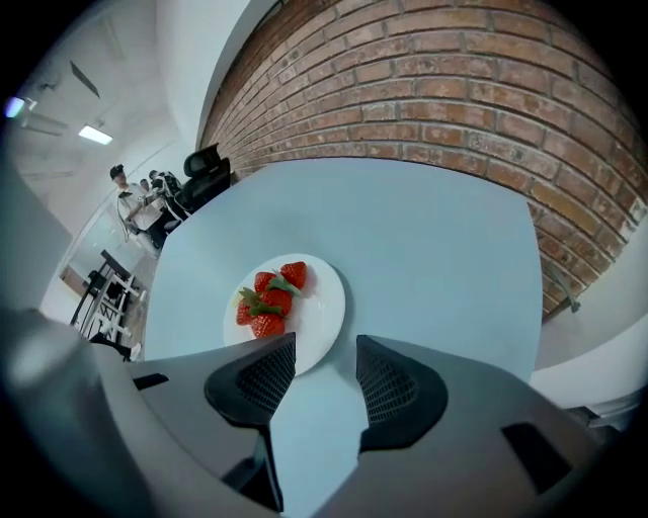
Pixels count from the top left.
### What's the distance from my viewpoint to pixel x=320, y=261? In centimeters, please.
18.9

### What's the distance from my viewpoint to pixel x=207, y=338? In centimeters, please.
16.1

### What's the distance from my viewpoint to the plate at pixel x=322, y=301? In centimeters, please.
15.6

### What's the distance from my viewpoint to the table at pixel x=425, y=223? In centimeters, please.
19.8

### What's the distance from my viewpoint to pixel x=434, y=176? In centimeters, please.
28.5

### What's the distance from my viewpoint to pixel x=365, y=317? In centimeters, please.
13.9

